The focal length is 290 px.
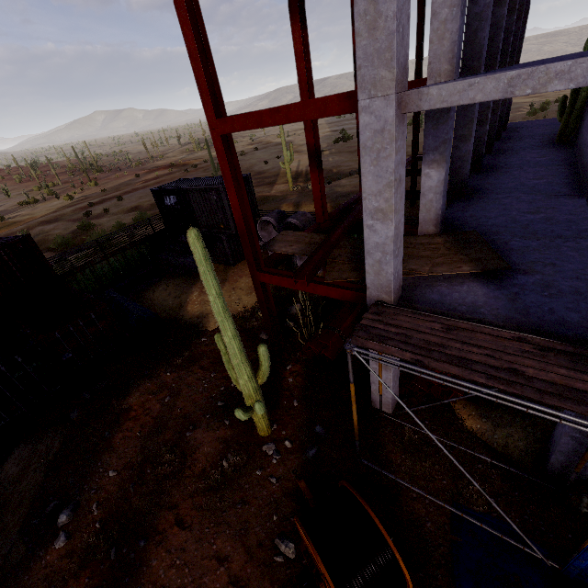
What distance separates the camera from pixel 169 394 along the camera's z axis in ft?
34.6

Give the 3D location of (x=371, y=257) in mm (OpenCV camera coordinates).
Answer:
(1627, -760, 6160)

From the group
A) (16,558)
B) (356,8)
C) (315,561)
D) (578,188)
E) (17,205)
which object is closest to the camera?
(356,8)

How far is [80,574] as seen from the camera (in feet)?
21.6

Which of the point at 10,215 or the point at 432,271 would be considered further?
the point at 10,215

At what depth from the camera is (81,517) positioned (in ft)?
24.8

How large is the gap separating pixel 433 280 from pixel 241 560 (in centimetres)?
760

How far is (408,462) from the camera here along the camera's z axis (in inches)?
290

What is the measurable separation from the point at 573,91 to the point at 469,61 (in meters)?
10.7

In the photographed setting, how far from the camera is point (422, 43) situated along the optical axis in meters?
16.4

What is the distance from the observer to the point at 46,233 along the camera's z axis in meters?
45.1

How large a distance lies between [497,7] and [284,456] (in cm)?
1764

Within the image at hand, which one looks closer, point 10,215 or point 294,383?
point 294,383

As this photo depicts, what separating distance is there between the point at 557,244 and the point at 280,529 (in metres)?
9.73

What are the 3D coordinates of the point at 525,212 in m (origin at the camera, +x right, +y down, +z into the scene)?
(7.50, -2.63, 9.51)

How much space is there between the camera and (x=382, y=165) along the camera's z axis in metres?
5.07

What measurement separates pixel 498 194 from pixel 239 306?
39.0ft

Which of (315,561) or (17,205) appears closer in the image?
(315,561)

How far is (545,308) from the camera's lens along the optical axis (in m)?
5.74

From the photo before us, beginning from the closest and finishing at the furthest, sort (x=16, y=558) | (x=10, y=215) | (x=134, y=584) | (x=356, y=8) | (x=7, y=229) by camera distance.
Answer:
(x=356, y=8)
(x=134, y=584)
(x=16, y=558)
(x=7, y=229)
(x=10, y=215)

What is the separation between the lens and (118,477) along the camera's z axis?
8.30m

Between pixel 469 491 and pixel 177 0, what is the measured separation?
11.9m

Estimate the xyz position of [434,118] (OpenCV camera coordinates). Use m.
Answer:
(3.62, -4.52, 7.60)
